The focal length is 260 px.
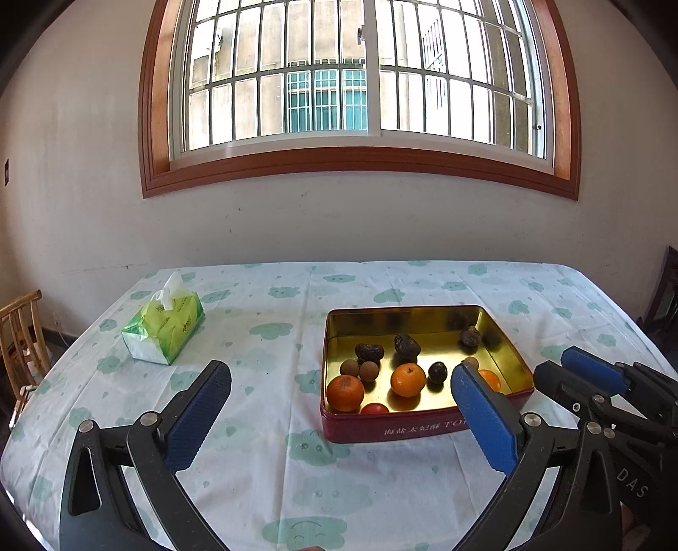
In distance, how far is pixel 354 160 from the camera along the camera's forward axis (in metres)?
0.637

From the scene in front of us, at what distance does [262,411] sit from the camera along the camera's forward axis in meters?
0.265

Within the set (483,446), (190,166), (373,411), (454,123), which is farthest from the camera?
(454,123)

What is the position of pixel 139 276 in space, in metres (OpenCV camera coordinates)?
(-0.791, -0.042, 0.801)

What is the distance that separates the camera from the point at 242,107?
746 millimetres

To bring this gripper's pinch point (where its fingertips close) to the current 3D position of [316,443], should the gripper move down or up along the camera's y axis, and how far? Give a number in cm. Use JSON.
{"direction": "down", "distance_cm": 12.4}

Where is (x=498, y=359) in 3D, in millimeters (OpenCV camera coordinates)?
(221, 100, 306)

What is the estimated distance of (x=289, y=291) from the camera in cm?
51.6

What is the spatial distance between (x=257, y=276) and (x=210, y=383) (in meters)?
0.518

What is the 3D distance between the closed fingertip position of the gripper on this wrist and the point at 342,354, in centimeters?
22.8

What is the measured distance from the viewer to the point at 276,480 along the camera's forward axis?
0.190 m

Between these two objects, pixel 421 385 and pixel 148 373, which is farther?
pixel 148 373

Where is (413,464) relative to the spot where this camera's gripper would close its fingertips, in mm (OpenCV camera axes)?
(70, 136, 71)

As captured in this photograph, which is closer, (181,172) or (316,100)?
(181,172)

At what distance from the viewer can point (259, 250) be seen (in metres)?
0.758

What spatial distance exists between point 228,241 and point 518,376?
0.791 metres

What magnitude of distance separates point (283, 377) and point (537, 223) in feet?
2.977

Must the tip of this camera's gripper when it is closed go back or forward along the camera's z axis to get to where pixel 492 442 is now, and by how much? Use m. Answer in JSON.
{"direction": "back", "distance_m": 0.062}

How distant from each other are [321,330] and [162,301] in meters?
0.259

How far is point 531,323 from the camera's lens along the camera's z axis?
38.9cm

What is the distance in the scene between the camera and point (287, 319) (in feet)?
1.418

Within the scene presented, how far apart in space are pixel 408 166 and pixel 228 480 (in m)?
0.749

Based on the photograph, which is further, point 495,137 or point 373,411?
point 495,137

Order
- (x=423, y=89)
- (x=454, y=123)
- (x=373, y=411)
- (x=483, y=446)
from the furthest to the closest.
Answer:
(x=454, y=123)
(x=423, y=89)
(x=373, y=411)
(x=483, y=446)

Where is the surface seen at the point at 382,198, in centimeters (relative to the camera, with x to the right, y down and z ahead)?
(11.4, -24.6, 69.0)

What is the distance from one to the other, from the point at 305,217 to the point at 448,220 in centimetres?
42.0

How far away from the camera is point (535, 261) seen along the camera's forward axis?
0.754 m
